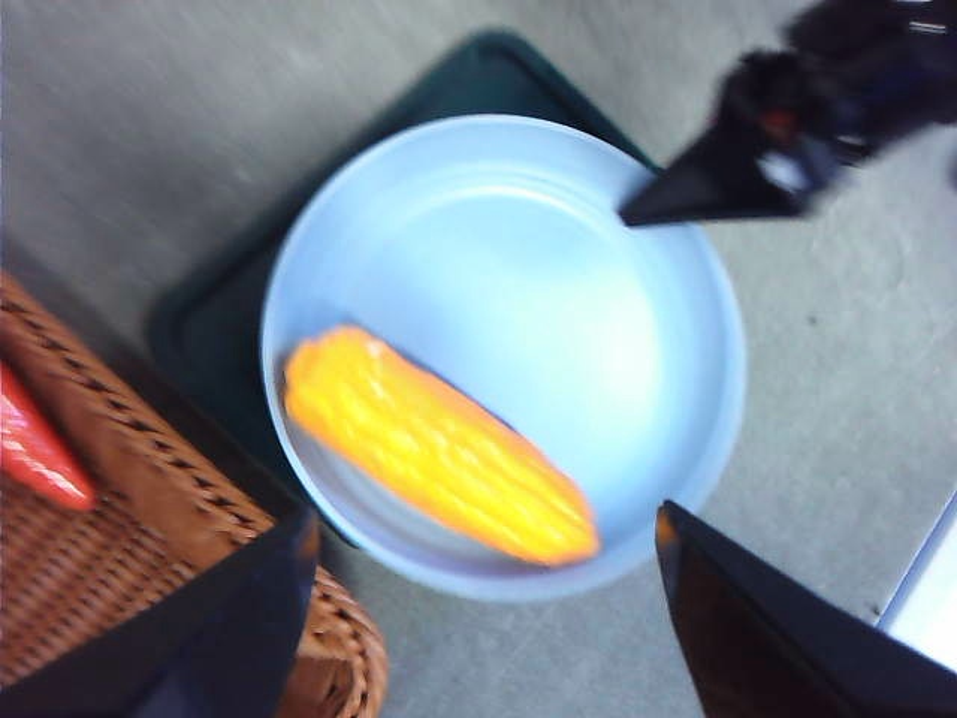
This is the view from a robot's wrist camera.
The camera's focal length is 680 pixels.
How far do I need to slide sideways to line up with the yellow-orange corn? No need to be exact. Left: 1 inch
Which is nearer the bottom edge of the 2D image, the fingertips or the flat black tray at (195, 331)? The fingertips
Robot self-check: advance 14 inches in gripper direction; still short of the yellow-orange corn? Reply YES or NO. NO
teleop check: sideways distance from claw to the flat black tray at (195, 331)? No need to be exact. Left: 6 inches
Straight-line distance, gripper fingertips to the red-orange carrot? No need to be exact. 10 inches
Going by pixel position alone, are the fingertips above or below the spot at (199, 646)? Above
